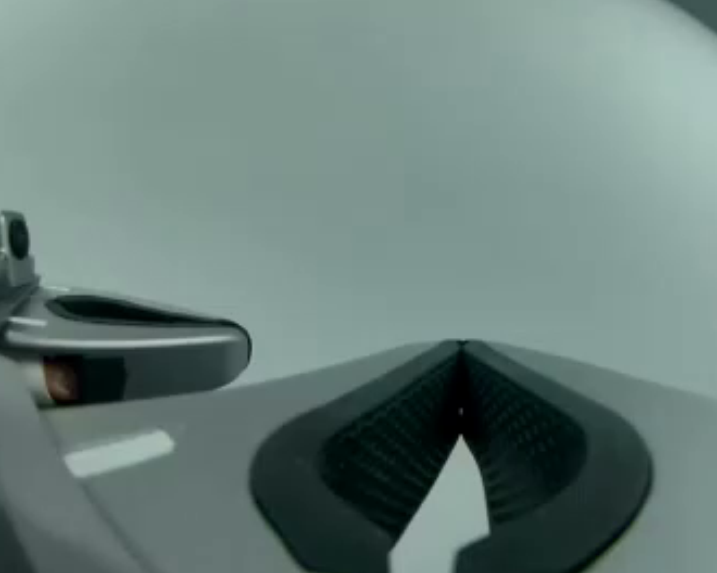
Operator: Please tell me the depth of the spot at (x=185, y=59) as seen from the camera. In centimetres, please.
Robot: 40.0
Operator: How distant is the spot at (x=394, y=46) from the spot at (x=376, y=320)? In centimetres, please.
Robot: 39.0
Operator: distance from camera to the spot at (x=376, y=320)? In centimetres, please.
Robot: 43.1
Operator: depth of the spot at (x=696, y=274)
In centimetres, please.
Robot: 42.1
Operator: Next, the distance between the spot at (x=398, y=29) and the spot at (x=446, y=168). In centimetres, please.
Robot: 23.5
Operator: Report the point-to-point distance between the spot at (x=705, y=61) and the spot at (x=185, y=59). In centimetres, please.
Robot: 113.3
